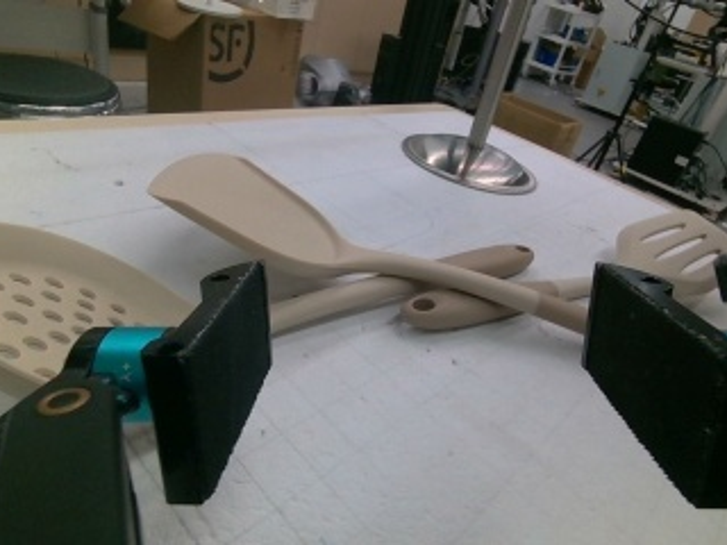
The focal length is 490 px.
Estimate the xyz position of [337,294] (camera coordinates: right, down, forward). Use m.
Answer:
(-0.013, 0.011, 0.253)

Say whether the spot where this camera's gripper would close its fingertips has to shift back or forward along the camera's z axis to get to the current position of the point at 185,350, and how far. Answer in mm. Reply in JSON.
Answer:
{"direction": "back", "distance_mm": 44}

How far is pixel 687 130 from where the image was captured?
2.739 meters

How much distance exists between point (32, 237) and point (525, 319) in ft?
0.828

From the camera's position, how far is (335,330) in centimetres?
25.0

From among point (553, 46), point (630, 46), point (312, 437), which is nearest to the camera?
point (312, 437)

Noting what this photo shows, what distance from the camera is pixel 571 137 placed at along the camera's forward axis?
87.72 inches

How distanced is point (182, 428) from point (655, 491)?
0.709ft

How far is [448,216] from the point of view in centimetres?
39.6

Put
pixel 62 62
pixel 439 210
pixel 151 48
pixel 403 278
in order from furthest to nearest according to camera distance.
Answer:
pixel 151 48 → pixel 62 62 → pixel 439 210 → pixel 403 278

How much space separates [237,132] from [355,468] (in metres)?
0.345

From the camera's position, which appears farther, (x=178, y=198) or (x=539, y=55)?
(x=539, y=55)

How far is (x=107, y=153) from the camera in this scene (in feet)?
1.175

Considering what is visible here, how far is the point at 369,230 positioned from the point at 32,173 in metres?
0.215

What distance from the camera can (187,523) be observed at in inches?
6.17

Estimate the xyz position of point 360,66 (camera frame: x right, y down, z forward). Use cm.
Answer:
(-2.1, -141.6, 339.3)

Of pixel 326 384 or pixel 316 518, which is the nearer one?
pixel 316 518

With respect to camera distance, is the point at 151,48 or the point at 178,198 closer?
the point at 178,198

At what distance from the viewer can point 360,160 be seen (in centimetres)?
45.8

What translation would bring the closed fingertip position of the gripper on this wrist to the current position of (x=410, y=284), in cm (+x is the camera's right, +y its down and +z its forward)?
(1.2, 0.0, 16.0)

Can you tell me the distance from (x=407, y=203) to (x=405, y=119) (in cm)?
25.2

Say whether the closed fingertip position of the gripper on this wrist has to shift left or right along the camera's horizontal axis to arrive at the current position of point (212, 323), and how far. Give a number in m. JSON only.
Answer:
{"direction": "left", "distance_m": 0.037}

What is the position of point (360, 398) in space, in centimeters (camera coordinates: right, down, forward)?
(-0.1, 5.5, 21.5)

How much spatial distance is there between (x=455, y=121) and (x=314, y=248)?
0.482 meters

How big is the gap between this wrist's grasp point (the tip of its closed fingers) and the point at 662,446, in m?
0.053

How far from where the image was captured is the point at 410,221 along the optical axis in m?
0.375

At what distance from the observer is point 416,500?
180mm
